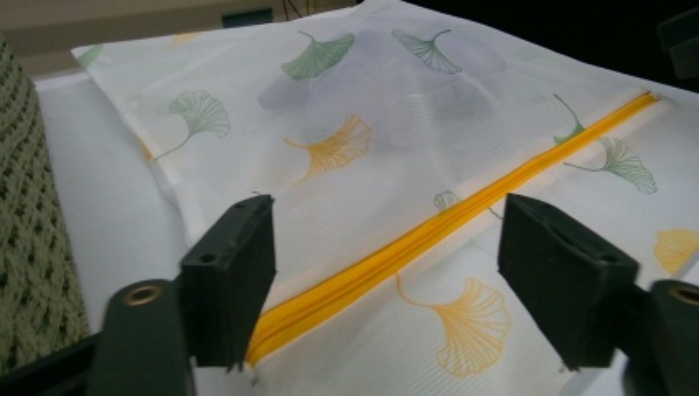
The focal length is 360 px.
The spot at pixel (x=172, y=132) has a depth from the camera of 28 cm.
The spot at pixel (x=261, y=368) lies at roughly 14 cm from the camera.
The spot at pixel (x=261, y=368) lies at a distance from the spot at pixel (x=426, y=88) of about 27 cm.
